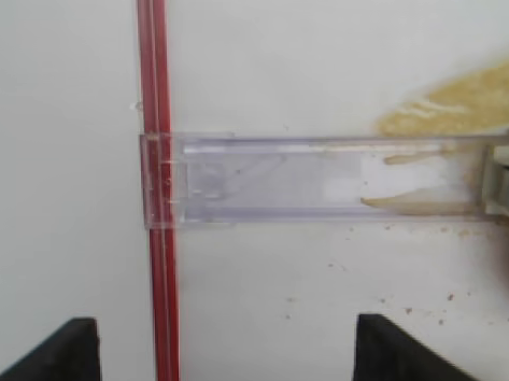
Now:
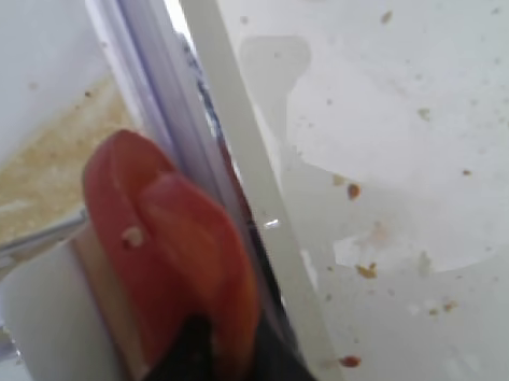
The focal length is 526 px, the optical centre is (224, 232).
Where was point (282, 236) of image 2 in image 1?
out of view
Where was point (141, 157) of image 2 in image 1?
out of view
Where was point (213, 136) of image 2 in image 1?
out of view
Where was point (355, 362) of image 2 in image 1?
out of view
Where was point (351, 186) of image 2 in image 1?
out of view
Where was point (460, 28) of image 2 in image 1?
out of view
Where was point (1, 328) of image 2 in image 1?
[391, 198]
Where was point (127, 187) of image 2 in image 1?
out of view
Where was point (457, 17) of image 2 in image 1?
out of view
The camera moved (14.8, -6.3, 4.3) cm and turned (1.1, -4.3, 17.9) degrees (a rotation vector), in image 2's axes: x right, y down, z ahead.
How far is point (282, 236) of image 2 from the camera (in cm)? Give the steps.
In image 1: out of view, so can't triangulate
Estimated depth ≈ 15.5 cm
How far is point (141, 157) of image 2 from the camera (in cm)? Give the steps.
In image 1: out of view, so can't triangulate
Estimated depth ≈ 11.9 cm
